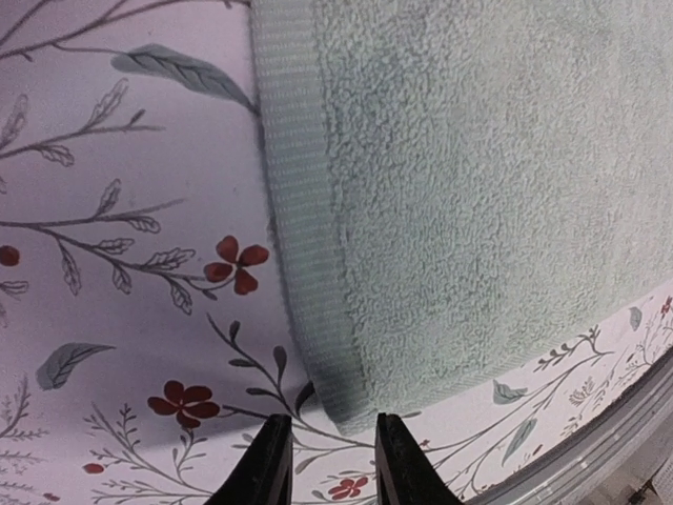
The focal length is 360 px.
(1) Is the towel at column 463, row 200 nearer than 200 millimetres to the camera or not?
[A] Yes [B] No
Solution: [A] Yes
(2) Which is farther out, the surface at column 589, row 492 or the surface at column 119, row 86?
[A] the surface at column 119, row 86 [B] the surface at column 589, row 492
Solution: [B] the surface at column 589, row 492
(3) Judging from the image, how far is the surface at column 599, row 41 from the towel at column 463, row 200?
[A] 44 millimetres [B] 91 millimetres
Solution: [B] 91 millimetres
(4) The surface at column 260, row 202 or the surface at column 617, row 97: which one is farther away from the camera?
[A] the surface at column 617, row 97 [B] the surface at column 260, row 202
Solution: [A] the surface at column 617, row 97
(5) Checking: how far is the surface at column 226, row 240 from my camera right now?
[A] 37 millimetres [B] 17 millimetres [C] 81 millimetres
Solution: [C] 81 millimetres
